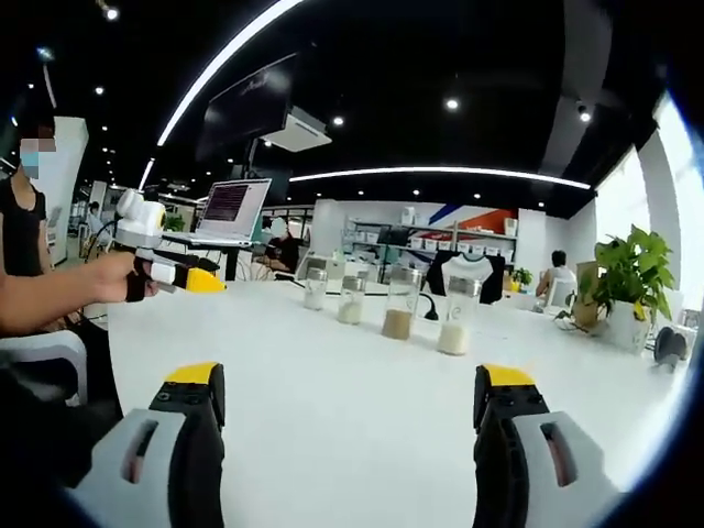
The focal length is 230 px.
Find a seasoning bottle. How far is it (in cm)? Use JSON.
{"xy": [404, 286], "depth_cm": 37.3}
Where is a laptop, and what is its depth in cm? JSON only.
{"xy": [233, 206], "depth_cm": 78.3}
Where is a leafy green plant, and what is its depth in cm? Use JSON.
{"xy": [521, 275], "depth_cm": 244.5}
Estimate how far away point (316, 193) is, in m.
5.99
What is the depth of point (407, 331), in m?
0.38
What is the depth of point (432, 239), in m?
5.11
